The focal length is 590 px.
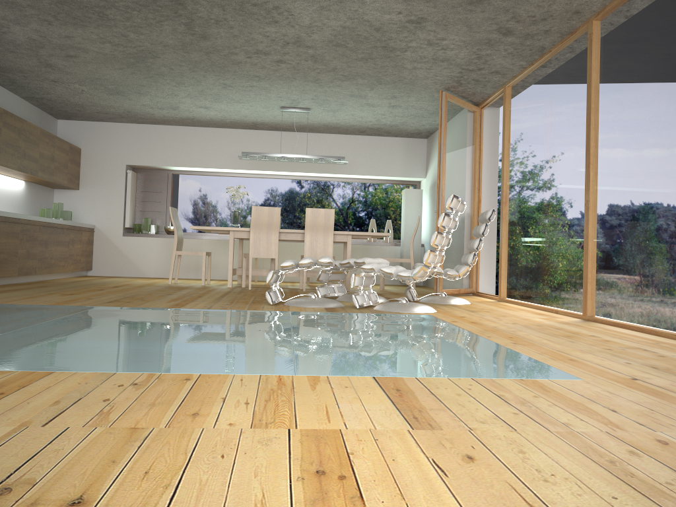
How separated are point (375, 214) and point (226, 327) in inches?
270

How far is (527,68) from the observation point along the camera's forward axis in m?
6.01

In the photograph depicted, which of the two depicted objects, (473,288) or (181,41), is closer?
(181,41)

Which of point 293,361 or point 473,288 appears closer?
point 293,361

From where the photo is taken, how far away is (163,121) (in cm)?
916

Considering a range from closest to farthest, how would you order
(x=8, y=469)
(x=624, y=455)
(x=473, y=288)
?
(x=8, y=469) < (x=624, y=455) < (x=473, y=288)

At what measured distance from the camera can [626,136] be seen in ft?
13.9

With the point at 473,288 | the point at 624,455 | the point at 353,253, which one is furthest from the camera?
the point at 353,253

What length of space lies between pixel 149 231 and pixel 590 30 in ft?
23.3

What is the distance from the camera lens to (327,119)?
28.4ft

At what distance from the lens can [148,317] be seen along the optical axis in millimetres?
3839

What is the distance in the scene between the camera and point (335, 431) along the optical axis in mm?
1482

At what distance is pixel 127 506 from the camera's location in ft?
3.31

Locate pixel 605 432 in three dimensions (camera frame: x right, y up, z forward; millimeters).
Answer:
(708, -522, 1551)

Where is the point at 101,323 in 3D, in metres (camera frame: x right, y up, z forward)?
(-1.39, -0.52, 3.46)

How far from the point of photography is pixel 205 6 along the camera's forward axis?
4.79 m

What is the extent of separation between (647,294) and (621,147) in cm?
111

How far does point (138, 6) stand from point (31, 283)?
3710mm

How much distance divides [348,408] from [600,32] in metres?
4.17

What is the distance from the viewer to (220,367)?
88.7 inches

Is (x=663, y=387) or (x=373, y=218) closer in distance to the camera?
(x=663, y=387)

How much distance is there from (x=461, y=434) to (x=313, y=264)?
11.6 ft

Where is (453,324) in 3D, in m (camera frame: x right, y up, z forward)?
(0.80, -0.61, 4.03)
